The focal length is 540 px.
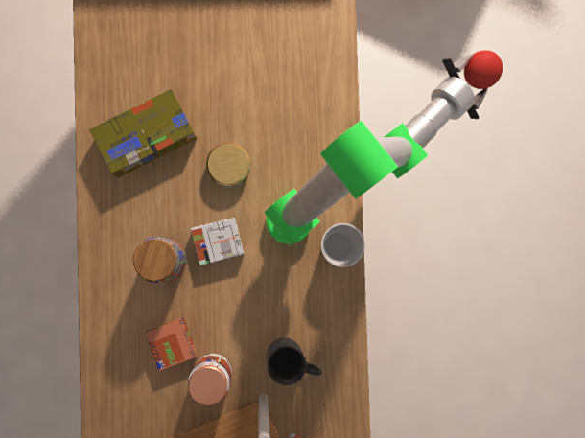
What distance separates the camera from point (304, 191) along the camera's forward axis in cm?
82.5

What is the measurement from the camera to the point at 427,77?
1.872 m

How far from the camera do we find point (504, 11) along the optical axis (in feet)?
6.244

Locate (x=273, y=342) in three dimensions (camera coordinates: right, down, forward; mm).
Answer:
(-37, 242, 1054)

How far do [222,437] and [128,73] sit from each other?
0.742 metres

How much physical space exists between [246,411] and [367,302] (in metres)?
0.841

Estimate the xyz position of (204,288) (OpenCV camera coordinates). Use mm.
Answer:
(-174, 137, 1068)

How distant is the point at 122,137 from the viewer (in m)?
1.028

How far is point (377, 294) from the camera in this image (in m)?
1.812

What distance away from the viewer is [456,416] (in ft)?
5.907

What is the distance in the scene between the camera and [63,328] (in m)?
1.743

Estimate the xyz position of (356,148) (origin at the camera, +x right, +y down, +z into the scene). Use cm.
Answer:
(7.8, -8.7, 67.3)

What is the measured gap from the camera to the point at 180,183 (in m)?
1.079

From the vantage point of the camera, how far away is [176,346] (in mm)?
1031

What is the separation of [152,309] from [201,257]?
5.75 inches
